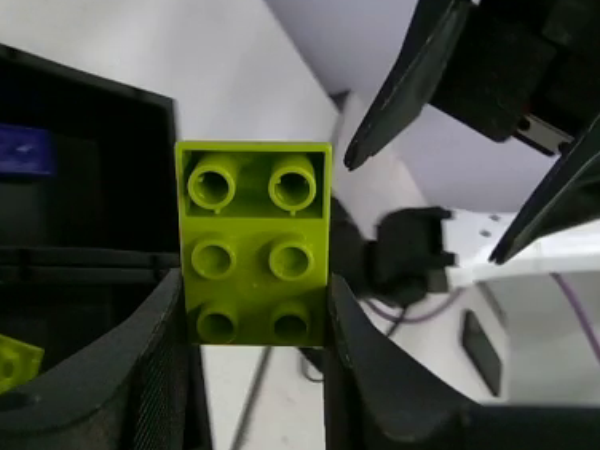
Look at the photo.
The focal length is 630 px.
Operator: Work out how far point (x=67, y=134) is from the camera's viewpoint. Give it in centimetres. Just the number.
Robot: 44.0
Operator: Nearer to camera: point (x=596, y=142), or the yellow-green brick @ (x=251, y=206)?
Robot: yellow-green brick @ (x=251, y=206)
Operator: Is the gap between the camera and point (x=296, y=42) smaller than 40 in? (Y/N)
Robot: Y
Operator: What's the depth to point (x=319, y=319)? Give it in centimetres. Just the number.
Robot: 13.9
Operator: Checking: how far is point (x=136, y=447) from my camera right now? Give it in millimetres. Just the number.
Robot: 89
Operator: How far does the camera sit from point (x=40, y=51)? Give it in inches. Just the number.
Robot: 17.4
